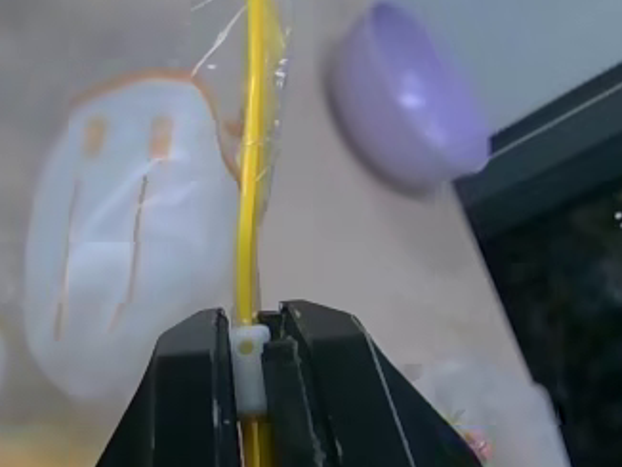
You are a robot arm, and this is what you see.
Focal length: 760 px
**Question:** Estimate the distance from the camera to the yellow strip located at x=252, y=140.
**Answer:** Looks like 105 millimetres.

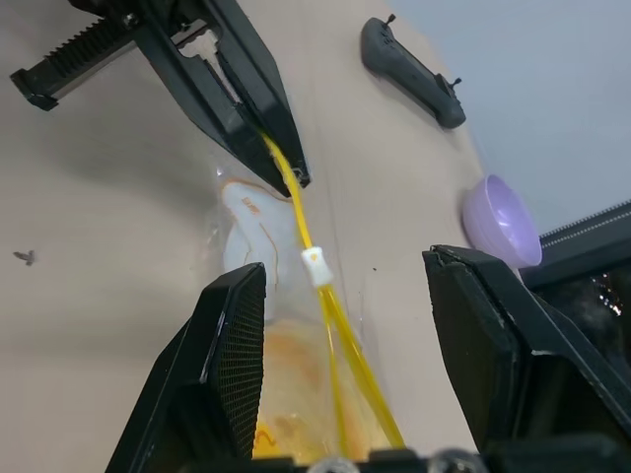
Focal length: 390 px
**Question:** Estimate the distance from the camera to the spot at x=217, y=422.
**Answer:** Looks like 66 millimetres.

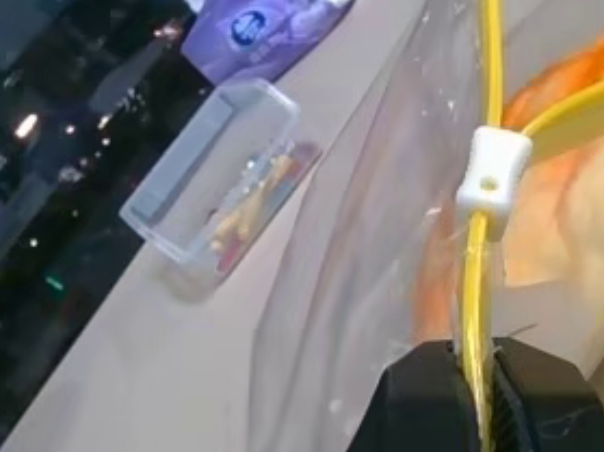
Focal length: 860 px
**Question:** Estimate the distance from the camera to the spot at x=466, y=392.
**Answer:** Looks like 79 millimetres.

